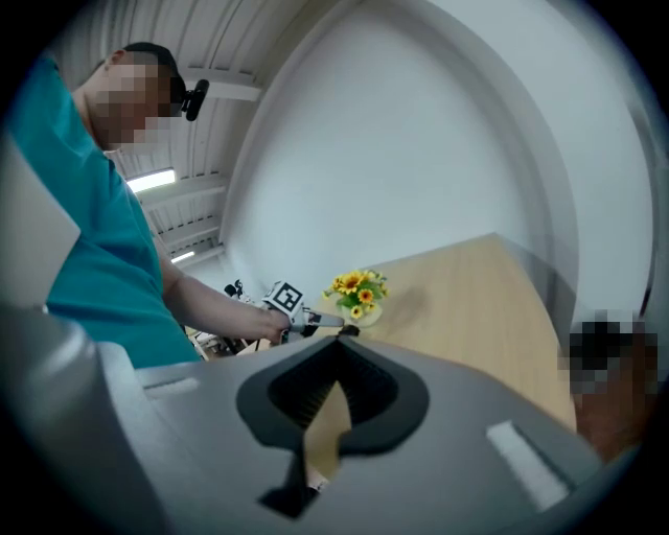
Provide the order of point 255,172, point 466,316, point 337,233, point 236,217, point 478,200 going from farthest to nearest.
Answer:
1. point 236,217
2. point 255,172
3. point 337,233
4. point 478,200
5. point 466,316

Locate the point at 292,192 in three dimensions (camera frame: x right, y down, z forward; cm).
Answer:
(-41.4, -67.4, 139.5)

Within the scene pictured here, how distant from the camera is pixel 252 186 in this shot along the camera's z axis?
1.835 m

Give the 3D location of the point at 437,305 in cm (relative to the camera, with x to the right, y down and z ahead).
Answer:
(27.7, 11.4, 38.1)

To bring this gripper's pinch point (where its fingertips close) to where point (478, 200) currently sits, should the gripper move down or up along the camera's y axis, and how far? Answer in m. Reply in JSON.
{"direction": "up", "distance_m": 0.362}

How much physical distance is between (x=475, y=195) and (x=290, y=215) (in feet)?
4.942

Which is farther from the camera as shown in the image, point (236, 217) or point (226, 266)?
point (226, 266)

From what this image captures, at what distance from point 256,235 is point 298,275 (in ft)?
3.375

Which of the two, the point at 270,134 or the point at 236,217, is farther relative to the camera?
the point at 236,217

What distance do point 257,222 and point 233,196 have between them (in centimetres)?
93.8

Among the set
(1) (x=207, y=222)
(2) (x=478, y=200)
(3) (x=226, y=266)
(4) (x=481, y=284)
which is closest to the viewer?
(4) (x=481, y=284)

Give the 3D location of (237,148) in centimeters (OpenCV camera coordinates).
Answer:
(-124.5, -146.2, 155.5)

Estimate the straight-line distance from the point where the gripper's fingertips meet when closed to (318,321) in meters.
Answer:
0.273

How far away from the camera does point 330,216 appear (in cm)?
121.8

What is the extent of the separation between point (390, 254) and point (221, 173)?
291.6 cm

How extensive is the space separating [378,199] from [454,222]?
0.453 m

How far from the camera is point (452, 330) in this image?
0.278 meters

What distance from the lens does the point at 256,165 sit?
5.291 ft

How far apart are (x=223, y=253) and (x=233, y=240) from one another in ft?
5.335

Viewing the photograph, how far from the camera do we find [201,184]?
187.2cm

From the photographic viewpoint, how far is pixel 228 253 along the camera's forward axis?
13.266 feet

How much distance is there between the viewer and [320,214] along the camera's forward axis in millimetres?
1278

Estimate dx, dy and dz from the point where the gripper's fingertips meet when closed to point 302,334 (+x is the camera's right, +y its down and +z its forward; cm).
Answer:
(-7.6, 12.5, 26.6)

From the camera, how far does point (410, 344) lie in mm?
310

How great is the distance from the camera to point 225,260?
14.194 ft

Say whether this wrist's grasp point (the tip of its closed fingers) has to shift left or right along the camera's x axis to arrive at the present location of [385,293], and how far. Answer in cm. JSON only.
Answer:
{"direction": "right", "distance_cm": 14.8}

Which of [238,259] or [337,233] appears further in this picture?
[238,259]
